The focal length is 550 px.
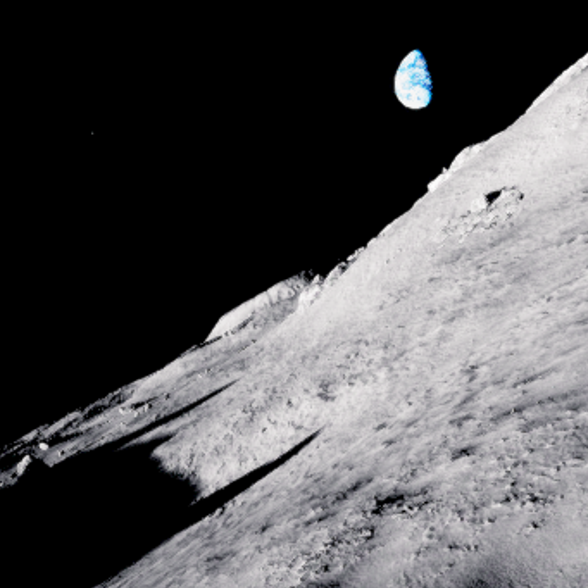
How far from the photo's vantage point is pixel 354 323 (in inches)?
2239

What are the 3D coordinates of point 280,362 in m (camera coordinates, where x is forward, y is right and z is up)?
(67.22, -2.10, -8.72)

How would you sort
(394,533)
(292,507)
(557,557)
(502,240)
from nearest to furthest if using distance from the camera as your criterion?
1. (557,557)
2. (394,533)
3. (292,507)
4. (502,240)

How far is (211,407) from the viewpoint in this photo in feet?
218

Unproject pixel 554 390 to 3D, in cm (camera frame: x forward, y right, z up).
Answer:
(738, 310, -125)

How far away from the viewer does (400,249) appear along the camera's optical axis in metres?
68.2

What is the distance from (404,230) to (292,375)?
31319 mm

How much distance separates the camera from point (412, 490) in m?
6.23

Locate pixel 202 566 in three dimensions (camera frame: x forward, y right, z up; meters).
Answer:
(8.58, -1.52, -4.53)

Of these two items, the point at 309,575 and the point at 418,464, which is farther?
the point at 418,464

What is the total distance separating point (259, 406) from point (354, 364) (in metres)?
11.2

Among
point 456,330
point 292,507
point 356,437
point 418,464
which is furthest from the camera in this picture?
point 456,330

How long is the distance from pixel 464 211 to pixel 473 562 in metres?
61.9

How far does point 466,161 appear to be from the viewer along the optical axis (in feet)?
276

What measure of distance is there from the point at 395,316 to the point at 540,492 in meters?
41.0

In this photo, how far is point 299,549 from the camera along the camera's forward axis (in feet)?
20.3

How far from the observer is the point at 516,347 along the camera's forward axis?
15.5 m

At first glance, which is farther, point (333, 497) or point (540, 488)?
point (333, 497)

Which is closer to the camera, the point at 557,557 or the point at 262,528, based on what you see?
the point at 557,557

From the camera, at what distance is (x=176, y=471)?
4133 cm

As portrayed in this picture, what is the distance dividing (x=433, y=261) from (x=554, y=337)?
45733mm

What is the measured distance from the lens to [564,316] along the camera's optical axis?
50.3 ft

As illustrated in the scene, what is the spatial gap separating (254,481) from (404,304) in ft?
82.1
